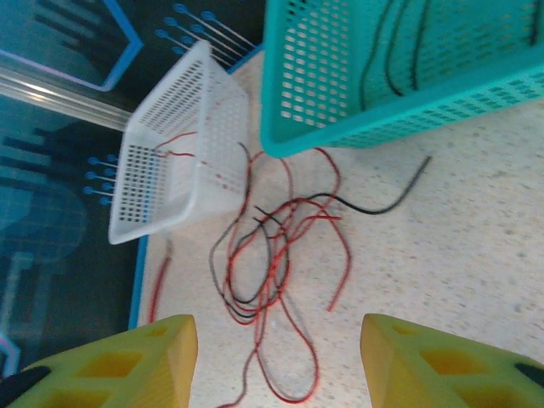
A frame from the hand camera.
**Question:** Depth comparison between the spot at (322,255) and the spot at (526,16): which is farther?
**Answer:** the spot at (322,255)

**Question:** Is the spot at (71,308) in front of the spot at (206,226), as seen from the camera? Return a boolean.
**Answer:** false

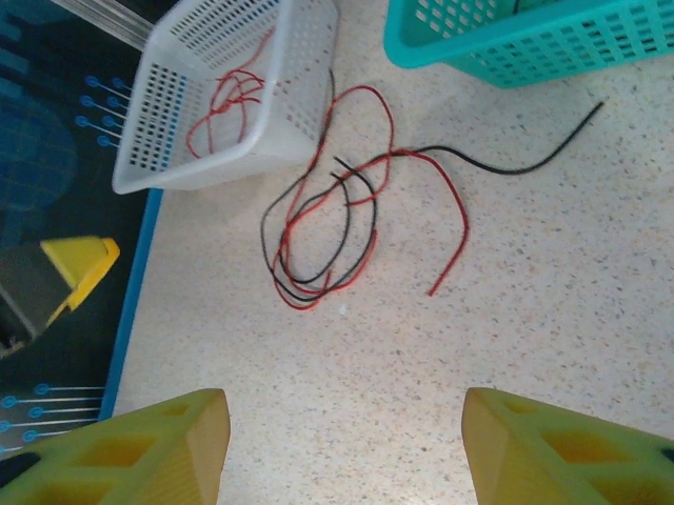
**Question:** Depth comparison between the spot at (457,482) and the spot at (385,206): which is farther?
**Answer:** the spot at (385,206)

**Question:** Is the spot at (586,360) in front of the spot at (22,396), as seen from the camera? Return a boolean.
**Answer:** true

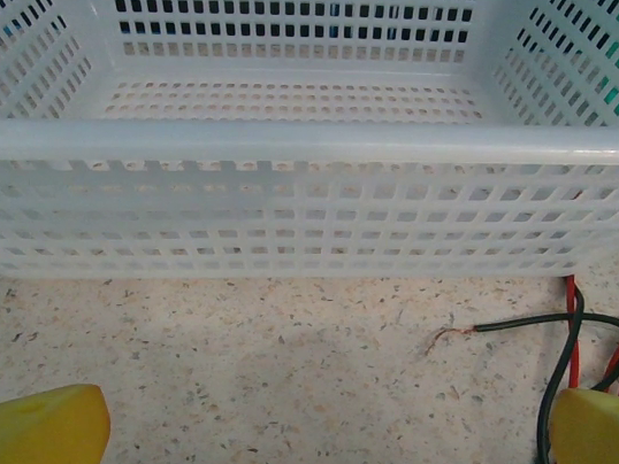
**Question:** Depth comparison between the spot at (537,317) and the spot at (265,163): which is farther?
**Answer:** the spot at (537,317)

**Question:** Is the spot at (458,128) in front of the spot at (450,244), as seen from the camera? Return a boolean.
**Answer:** true

